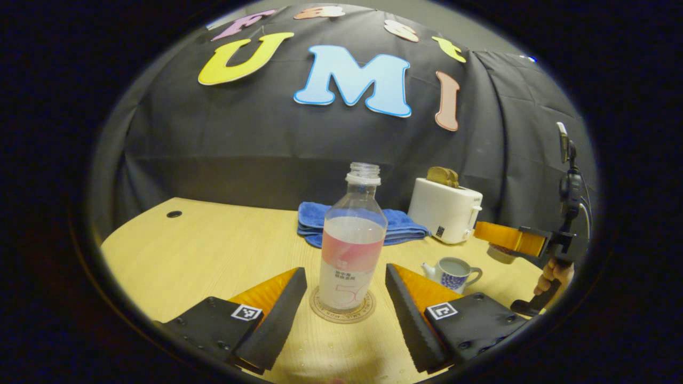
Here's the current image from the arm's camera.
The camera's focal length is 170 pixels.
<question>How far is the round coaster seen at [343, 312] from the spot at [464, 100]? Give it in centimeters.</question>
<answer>88.2 cm or so.</answer>
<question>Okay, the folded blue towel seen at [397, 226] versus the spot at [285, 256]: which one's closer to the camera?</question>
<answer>The spot at [285, 256] is in front.</answer>
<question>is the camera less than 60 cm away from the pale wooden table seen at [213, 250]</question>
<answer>yes</answer>
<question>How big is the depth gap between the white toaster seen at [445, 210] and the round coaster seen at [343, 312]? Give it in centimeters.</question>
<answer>Roughly 22.3 cm farther from the camera.</answer>
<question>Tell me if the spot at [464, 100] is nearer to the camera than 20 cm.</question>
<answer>no</answer>
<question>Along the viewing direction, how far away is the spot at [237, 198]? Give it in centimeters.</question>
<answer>The spot at [237, 198] sits about 49.0 cm away.</answer>
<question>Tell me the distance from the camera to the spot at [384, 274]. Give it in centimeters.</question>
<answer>I'd estimate 27.8 cm.</answer>
